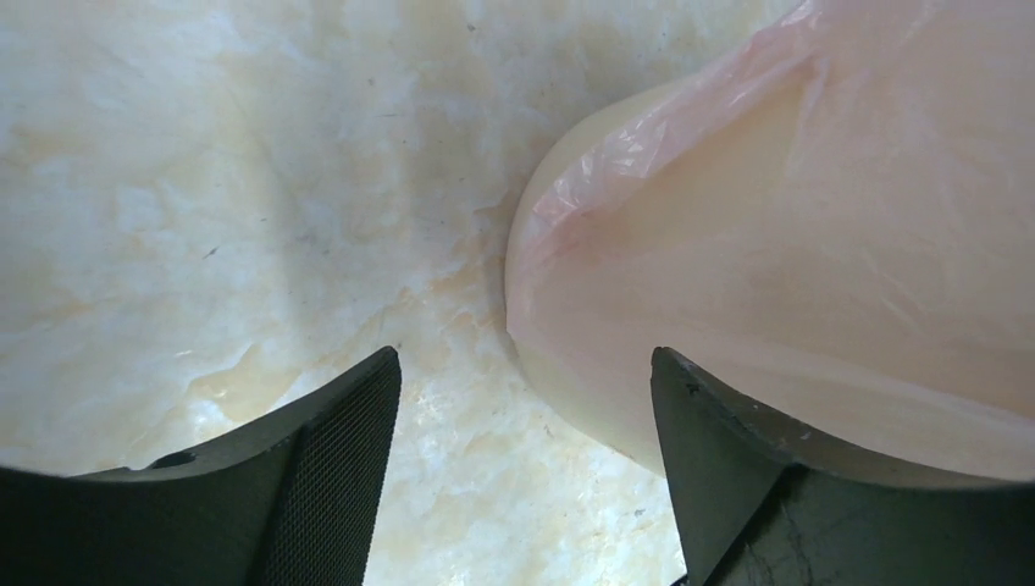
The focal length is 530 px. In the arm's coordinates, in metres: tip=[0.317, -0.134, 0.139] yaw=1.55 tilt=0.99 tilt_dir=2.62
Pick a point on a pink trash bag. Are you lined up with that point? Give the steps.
Pink trash bag: pixel (698, 180)
Spot straight below the gripper: (370, 324)
Offset right in the picture ~ 0.056 m
Offset up in the picture ~ 0.054 m
Picture right, in the arm's axes = (cos(yaw), sin(yaw)) = (cos(1.55), sin(1.55)) = (0.021, 1.000)
Picture up, in the arm's axes = (-sin(yaw), cos(yaw)) = (-1.000, 0.021)
Move = offset right * picture right + offset up * picture up = 0.056 * (0.021, 1.000) + 0.054 * (-1.000, 0.021) = (-0.053, 0.057) m
Goal = tip + move = (0.317, -0.134) + (-0.053, 0.057) = (0.264, -0.077) m
Length of the move = sqrt((-0.053)**2 + 0.057**2) = 0.078 m
Lined up (within 0.02 m)? 0.078 >= 0.02, so no
